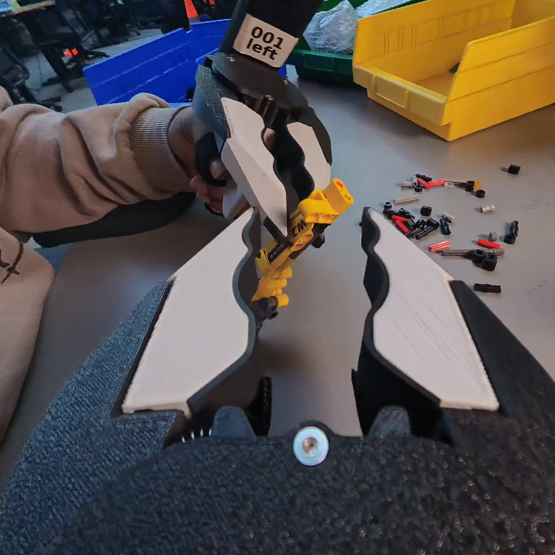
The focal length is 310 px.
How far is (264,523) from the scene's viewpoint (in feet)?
0.16

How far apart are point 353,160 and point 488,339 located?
313mm

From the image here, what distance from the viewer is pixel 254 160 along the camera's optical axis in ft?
0.53

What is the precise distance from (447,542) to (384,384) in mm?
30

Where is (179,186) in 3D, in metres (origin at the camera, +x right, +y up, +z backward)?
(-0.094, 0.093, -0.313)

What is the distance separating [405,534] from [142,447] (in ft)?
0.14

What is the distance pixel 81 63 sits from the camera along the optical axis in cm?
396.6

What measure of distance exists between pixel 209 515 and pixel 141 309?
0.05m

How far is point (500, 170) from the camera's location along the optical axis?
272 millimetres

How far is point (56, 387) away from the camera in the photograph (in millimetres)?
240

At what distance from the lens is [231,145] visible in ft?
0.54

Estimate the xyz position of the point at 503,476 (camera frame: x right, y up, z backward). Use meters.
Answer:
(0.037, -0.032, -0.052)

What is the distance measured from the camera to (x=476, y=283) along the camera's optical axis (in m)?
0.21

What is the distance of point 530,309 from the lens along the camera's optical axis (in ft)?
0.61

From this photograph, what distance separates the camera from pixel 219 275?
0.318 ft

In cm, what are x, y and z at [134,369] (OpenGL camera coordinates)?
(-3.0, -1.8, -7.5)
